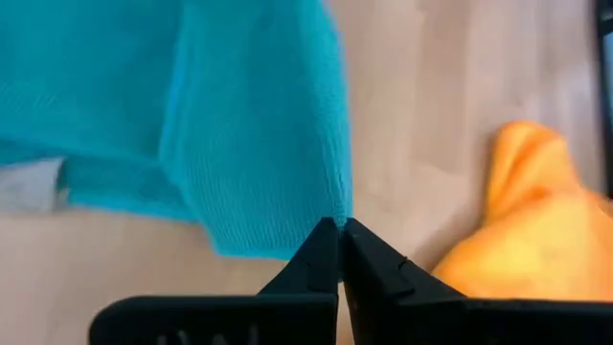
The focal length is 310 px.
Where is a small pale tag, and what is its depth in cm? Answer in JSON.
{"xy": [29, 178], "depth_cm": 11.9}
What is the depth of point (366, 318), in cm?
7.0
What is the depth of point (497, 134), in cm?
23.5
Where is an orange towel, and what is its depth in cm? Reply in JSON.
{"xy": [537, 254], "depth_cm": 20.1}
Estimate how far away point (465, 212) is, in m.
0.214
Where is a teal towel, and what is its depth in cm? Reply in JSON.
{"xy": [179, 92], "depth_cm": 14.5}
